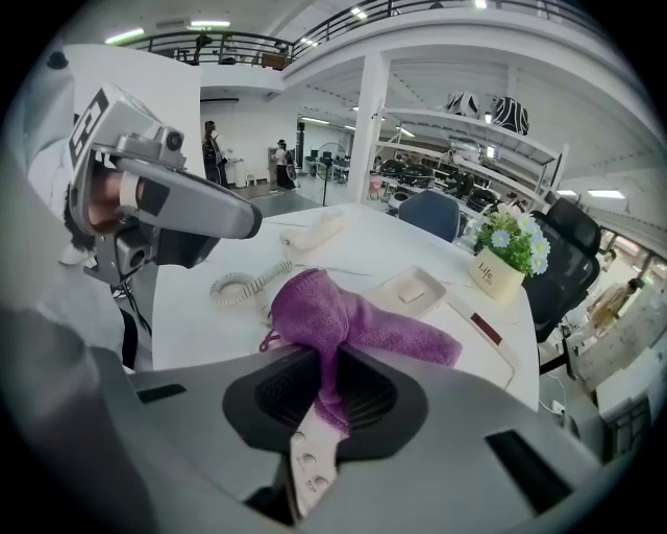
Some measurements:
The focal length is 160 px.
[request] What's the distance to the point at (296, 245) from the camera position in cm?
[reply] 27.2
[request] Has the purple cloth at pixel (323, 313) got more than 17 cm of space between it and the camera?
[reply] Nope
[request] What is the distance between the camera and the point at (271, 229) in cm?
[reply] 38.2
